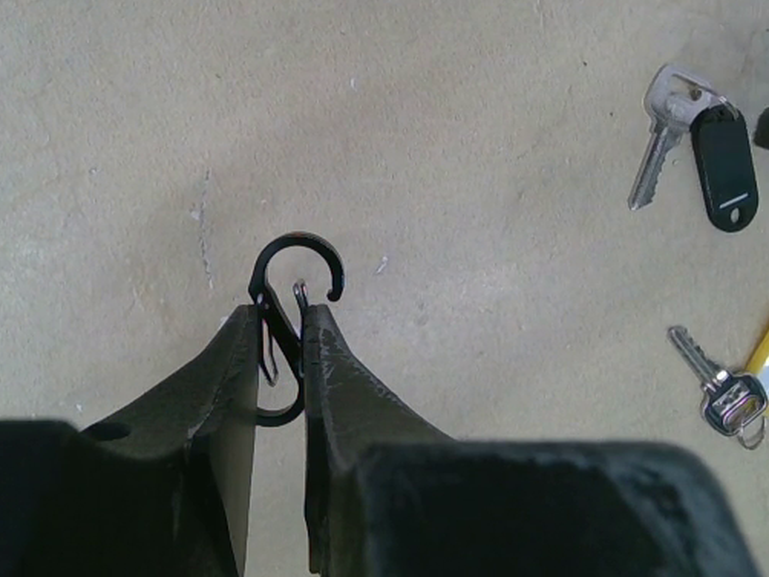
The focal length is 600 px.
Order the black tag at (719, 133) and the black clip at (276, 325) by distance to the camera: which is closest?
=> That would be the black clip.
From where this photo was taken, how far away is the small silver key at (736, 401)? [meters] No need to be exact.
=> 0.23 m or so.
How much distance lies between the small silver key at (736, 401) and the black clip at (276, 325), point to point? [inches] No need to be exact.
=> 8 in or so.
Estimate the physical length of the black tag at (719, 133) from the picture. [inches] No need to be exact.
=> It's 2 in long.
